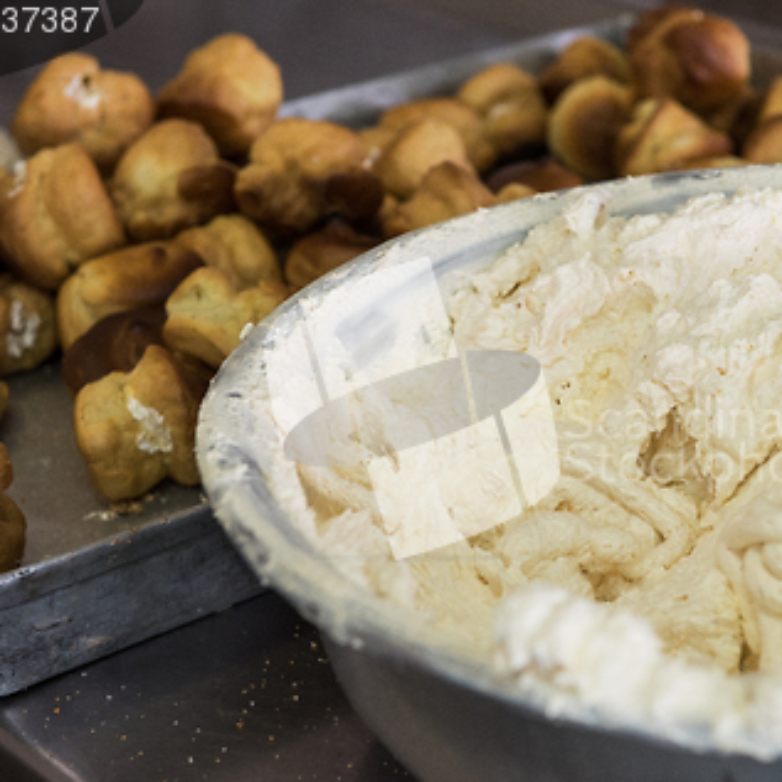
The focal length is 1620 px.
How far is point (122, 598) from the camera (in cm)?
56.0
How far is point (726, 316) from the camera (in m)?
0.532
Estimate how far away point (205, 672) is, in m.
0.568
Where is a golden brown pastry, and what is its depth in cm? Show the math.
Location: (139, 428)
Opposite edges: (109, 499), (168, 351)
Size in the image = √((168 - 109)² + (499 - 351)²) = 159 px
Actual size ≈ 6.0 cm
Depth = focal length · actual size / size in the image = 1620 · 6.0 / 159 = 61.1 cm
